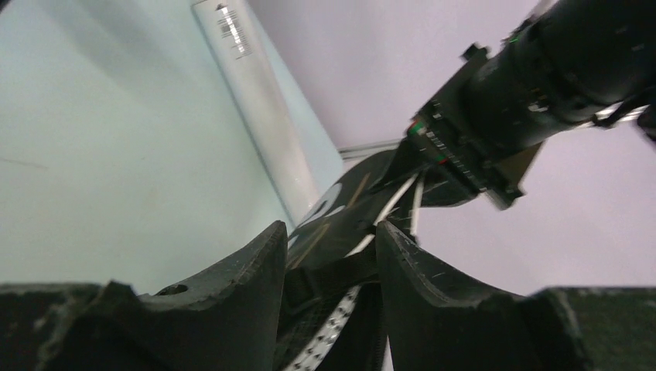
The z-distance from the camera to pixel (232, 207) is 46.1 cm.
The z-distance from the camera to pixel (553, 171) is 74.7 cm.
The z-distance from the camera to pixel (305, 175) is 56.7 cm.
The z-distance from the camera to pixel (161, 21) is 37.9 cm.
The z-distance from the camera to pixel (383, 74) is 74.4 cm.
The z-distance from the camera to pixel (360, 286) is 20.4 cm.
